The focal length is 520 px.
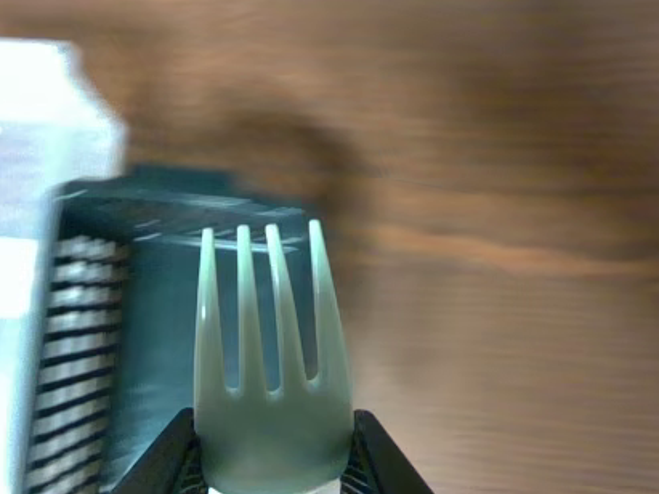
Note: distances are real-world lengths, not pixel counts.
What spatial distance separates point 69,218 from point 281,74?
0.505ft

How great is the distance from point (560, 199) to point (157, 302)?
9.39 inches

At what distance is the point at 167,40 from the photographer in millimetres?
321

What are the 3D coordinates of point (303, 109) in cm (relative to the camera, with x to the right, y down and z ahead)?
(-1.6, -8.3, 31.6)

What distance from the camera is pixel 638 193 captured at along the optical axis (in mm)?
310

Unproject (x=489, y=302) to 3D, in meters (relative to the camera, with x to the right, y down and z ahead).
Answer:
(0.089, 0.031, 0.305)

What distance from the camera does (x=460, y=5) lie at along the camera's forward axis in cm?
32.1

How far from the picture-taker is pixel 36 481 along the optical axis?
22.8 centimetres

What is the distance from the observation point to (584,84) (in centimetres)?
31.6

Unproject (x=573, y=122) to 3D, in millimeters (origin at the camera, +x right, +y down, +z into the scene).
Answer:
(137, -71, 314)

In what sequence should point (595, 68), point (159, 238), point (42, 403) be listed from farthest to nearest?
point (595, 68)
point (159, 238)
point (42, 403)

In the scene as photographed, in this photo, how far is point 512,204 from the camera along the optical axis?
0.310 metres

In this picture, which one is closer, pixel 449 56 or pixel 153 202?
pixel 153 202

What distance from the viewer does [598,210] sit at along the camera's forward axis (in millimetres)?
309

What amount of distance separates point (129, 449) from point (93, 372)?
54mm

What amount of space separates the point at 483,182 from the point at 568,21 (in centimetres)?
10.6

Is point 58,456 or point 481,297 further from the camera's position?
point 481,297

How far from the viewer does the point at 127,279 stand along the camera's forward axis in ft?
0.977

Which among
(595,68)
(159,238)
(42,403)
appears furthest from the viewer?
(595,68)

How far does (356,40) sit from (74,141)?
185 mm

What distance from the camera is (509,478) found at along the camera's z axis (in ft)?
0.971

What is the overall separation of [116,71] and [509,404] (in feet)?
1.013

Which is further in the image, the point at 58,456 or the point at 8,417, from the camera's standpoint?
the point at 8,417
